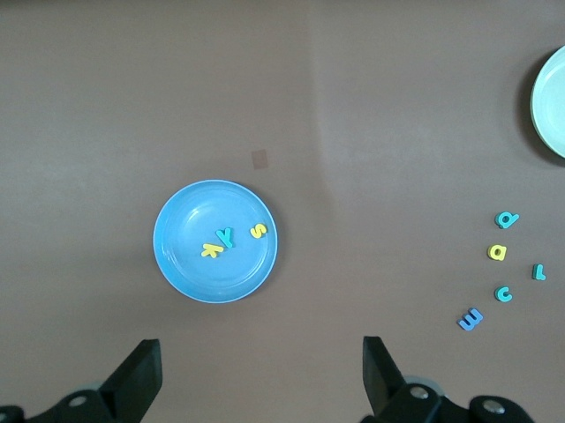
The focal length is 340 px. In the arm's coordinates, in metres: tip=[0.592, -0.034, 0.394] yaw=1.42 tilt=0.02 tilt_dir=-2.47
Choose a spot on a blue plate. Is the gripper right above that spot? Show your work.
Blue plate: pixel (191, 273)
Spot straight below the gripper: (283, 234)
Offset right in the image ≈ -0.152 m
Offset up in the image ≈ -0.062 m
Image right, in the arm's axes = (cos(yaw), sin(yaw)) = (cos(1.42), sin(1.42)) = (0.150, 0.989)
Image up, in the arm's axes = (-sin(yaw), cos(yaw)) = (-0.989, 0.150)
Move = offset right × image right + offset up × image up = -0.152 × (0.150, 0.989) + (-0.062) × (-0.989, 0.150) = (0.039, -0.160) m
Goal = tip + move = (0.592, -0.034) + (0.039, -0.160) = (0.631, -0.194) m
Length of the move = √(0.039² + (-0.160)²) = 0.165 m
Lined up (within 0.02 m)? 0.165 ≥ 0.02, so no
